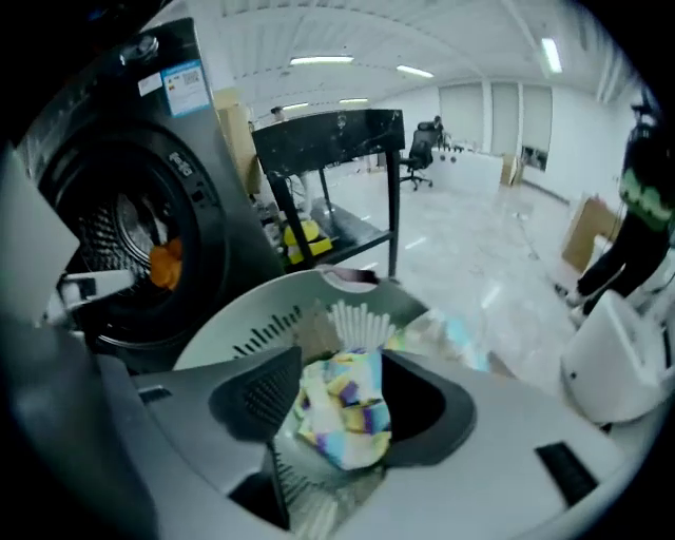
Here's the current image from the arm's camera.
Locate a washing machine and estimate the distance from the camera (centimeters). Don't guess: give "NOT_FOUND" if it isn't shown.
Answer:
(199, 212), 22.4 cm
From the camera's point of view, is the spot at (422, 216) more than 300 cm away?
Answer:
Nope.
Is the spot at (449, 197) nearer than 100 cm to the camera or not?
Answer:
Nope.
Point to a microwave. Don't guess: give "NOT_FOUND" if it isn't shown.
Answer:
NOT_FOUND
